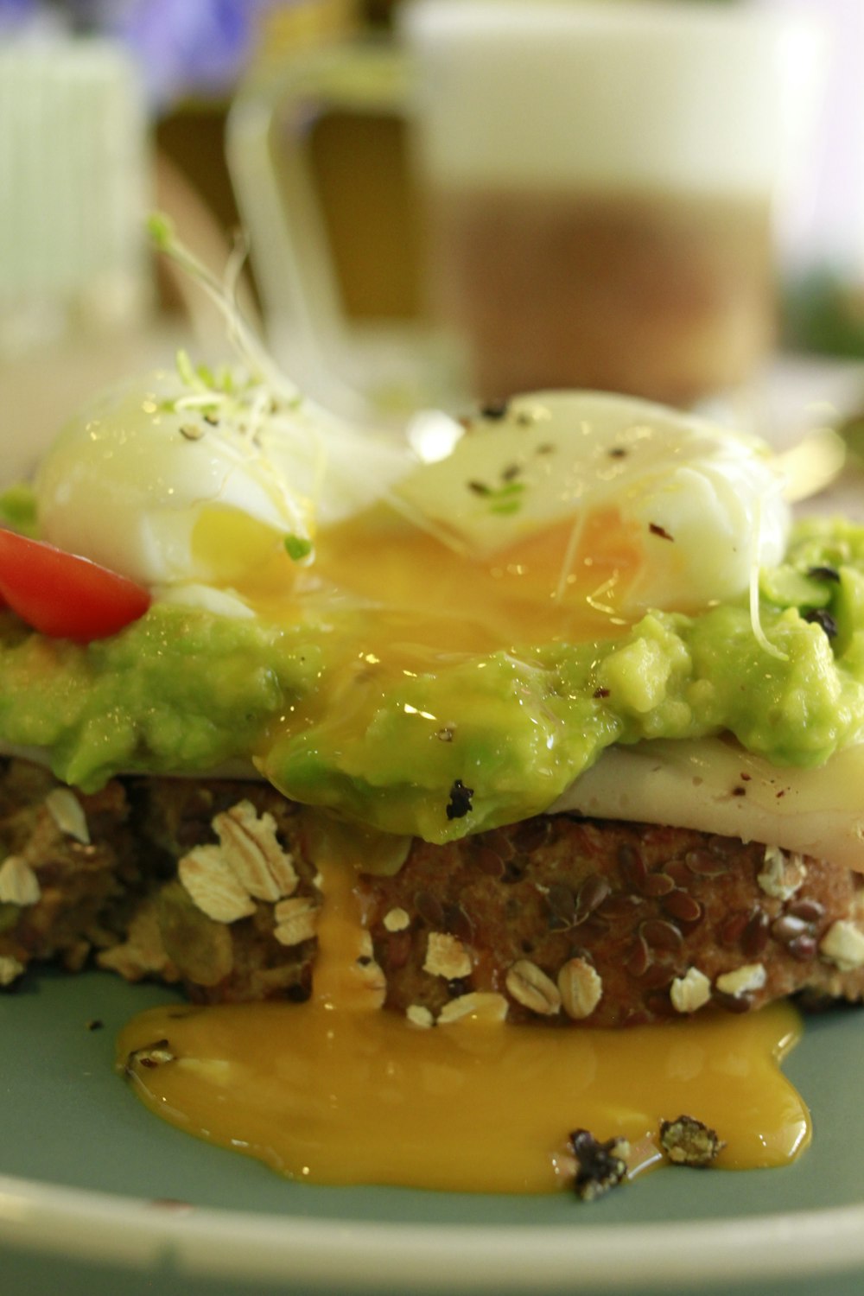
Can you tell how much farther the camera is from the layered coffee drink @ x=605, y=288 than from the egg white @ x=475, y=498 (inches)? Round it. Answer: 6 in.
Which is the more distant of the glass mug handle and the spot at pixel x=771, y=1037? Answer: The glass mug handle.
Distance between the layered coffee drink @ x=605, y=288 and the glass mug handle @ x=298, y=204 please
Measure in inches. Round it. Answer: 3 in.
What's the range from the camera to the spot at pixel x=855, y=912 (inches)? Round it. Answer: 9 in.
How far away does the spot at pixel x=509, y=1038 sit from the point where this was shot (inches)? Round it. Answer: 9 in.
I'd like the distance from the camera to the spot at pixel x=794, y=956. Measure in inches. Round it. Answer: 9 in.
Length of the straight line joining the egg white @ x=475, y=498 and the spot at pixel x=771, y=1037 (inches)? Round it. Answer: 3 in.
